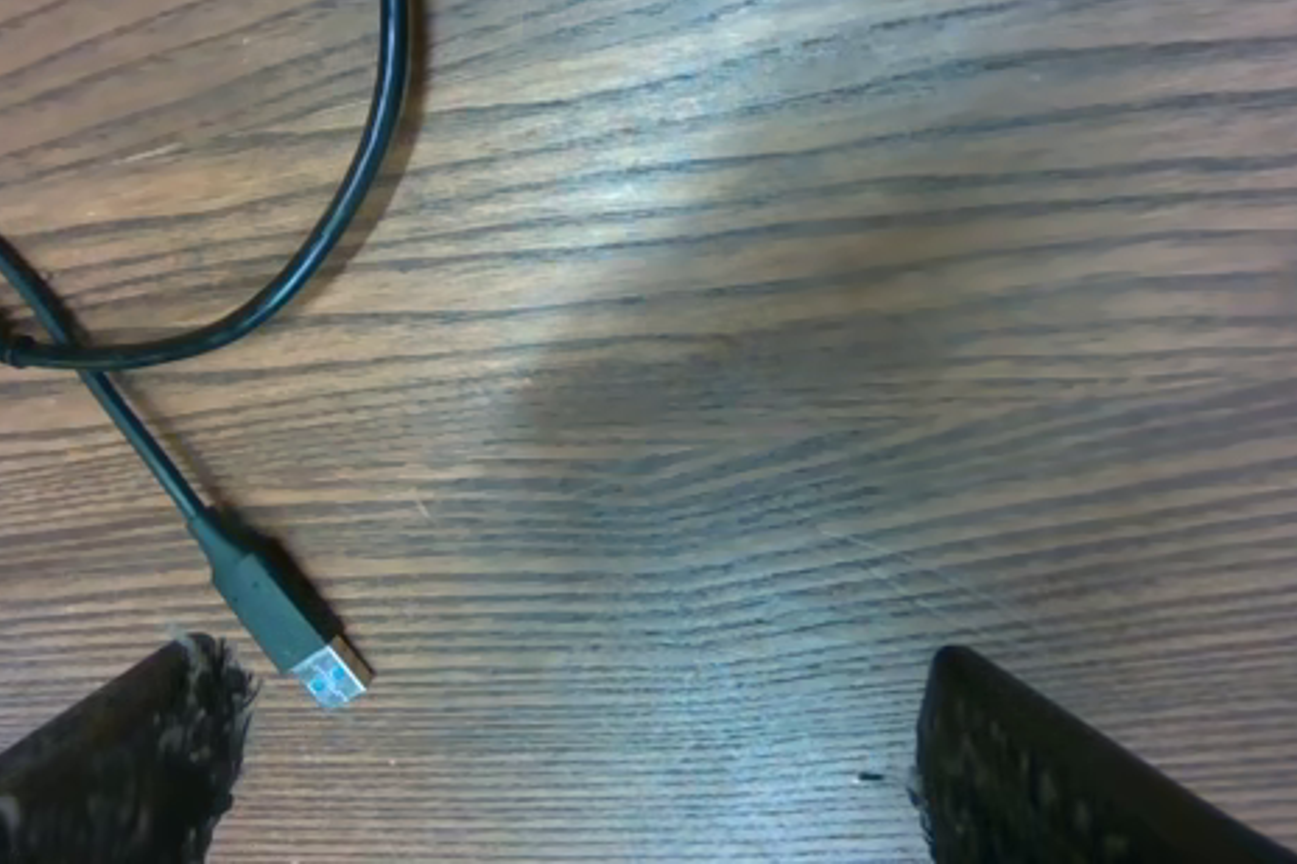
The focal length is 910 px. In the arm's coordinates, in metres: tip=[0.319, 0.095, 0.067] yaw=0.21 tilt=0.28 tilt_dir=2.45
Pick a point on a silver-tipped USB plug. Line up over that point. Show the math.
Silver-tipped USB plug: pixel (292, 633)
Going straight down, the gripper lands at: (668, 461)
Offset right in the picture: about -0.075 m
Offset up in the picture: about -0.039 m
Picture right, in the arm's axes = (cos(yaw), sin(yaw)) = (cos(0.21), sin(0.21)) = (0.978, 0.208)
Picture up, in the arm's axes = (-sin(yaw), cos(yaw)) = (-0.208, 0.978)
Move = offset right * picture right + offset up * picture up = -0.075 * (0.978, 0.208) + (-0.039) * (-0.208, 0.978) = (-0.065, -0.054) m
Goal = tip + move = (0.319, 0.095) + (-0.065, -0.054) = (0.254, 0.041) m
Distance to move = sqrt((-0.065)^2 + (-0.054)^2) = 0.085 m
Lined up already (within 0.02 m)? 0.085 >= 0.02, so no
